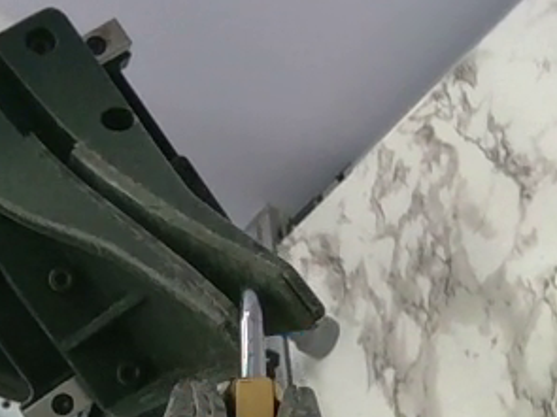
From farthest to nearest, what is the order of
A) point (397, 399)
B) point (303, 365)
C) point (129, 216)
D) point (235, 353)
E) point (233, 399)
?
1. point (303, 365)
2. point (397, 399)
3. point (129, 216)
4. point (235, 353)
5. point (233, 399)

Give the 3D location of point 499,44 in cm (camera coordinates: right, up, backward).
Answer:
(16.4, 12.1, -62.1)

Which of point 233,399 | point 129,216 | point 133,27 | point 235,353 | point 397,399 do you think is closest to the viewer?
point 233,399

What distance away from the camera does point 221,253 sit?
16.7cm

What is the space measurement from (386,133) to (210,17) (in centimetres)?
17.4

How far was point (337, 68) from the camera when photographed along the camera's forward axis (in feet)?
2.363

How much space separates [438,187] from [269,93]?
0.205 metres

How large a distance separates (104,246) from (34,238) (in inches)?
1.71

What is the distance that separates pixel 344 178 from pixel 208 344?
23.19 inches

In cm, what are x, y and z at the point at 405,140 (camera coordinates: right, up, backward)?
(10.1, 5.3, -66.2)

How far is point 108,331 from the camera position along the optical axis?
207 millimetres

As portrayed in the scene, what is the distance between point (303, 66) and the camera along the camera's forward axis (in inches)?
28.22

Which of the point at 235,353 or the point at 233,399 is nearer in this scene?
the point at 233,399

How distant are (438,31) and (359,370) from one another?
1.020 ft

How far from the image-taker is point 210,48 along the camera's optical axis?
0.701 metres

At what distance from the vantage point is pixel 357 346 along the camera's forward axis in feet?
1.866

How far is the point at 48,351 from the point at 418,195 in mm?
419

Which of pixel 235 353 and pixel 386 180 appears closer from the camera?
pixel 235 353

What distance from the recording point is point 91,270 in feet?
0.667

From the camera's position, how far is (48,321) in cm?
21.0

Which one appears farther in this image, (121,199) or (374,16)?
(374,16)

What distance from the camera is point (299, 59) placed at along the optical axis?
0.712 metres

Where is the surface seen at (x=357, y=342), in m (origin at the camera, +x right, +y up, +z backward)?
(0.056, -0.095, -0.571)
